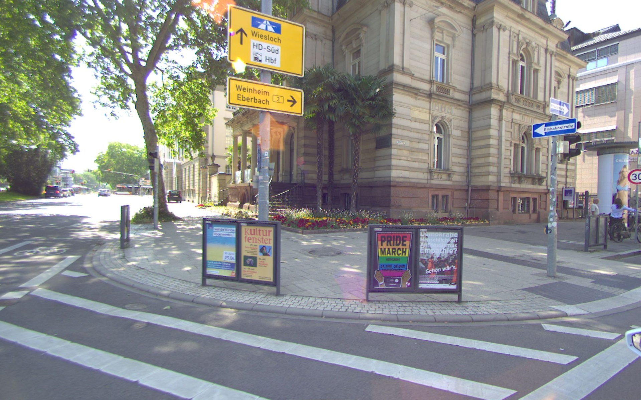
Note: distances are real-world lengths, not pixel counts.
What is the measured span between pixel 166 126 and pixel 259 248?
807 inches

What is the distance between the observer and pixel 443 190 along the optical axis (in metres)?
18.5

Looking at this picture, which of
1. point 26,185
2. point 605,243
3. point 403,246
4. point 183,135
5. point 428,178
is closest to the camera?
point 403,246

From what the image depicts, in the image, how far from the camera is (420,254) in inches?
196

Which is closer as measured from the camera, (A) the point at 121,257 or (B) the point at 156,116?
(A) the point at 121,257

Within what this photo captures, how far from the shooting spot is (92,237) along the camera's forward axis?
33.4ft

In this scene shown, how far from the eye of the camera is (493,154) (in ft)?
61.4

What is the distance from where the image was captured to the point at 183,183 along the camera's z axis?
46980mm

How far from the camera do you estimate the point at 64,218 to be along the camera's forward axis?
14978 millimetres

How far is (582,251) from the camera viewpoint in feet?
32.5

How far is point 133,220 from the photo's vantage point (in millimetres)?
15057

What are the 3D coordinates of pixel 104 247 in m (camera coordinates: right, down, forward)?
(-5.60, 1.12, 8.45)

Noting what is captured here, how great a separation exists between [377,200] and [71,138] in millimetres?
40871

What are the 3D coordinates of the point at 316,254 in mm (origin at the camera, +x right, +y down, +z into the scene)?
(-151, 1182, 7740)

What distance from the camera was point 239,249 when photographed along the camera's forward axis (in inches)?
209

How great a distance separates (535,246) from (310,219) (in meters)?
7.66

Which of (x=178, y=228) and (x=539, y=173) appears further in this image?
(x=539, y=173)

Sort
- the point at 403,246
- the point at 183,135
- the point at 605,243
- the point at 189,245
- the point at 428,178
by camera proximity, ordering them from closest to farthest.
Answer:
the point at 403,246 < the point at 189,245 < the point at 605,243 < the point at 428,178 < the point at 183,135

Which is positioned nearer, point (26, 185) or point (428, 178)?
point (428, 178)

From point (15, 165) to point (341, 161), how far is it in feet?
182

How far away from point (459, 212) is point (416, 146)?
396 cm

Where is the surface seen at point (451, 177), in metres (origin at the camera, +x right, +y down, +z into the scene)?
(7.38, -1.38, 18.87)

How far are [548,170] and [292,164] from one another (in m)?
17.2
